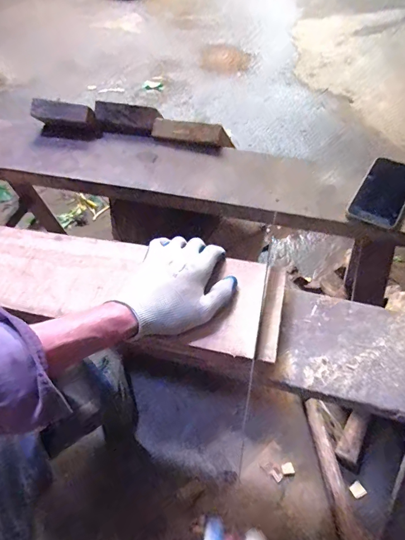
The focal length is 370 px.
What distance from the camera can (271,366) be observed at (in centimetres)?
43.8

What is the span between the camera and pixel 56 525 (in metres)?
0.720

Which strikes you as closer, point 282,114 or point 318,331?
point 318,331

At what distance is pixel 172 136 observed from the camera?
0.721 meters

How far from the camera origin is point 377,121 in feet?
5.288

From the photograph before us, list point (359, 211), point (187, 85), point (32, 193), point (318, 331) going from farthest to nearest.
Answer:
1. point (187, 85)
2. point (32, 193)
3. point (359, 211)
4. point (318, 331)

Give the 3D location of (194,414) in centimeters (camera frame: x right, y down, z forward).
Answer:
(-1.7, 33.3, 85.6)

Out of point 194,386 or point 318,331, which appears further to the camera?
point 194,386

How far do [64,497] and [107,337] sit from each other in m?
0.570

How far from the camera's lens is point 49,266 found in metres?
0.503

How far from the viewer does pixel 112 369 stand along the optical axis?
83.9 cm

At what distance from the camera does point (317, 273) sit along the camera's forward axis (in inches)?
44.50

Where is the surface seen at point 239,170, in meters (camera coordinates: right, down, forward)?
(0.066, -0.177, 0.661)

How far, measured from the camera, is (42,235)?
539mm

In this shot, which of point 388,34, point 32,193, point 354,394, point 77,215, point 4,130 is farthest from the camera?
point 388,34

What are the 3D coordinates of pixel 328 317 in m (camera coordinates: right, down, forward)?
(0.162, 0.060, 0.478)

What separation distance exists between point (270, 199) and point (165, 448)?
57.7cm

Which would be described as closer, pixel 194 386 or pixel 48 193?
pixel 194 386

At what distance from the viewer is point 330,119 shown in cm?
166.0

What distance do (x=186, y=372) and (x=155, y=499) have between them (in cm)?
26.5

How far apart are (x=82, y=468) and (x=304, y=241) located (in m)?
0.889

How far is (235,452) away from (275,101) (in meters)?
1.545

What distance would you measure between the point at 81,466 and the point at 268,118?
150.6cm
